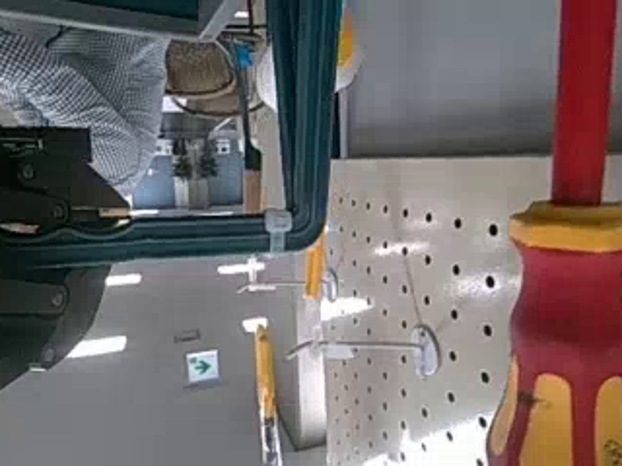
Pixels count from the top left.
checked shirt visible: True
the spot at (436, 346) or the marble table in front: No marble table visible
